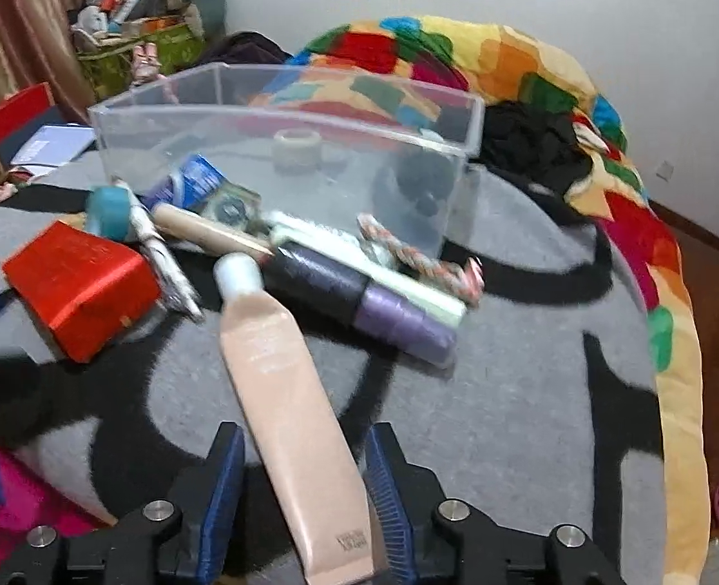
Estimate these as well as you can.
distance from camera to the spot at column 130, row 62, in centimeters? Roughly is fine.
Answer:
The depth is 136cm.
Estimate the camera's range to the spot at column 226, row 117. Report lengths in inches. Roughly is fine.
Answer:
8in or so.
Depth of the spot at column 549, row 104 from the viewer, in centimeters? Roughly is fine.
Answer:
Close to 76cm.
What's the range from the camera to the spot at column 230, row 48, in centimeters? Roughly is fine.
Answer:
Depth: 96cm.
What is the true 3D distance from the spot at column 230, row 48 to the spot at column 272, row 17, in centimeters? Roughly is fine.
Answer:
roughly 81cm
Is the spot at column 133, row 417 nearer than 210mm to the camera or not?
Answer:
yes
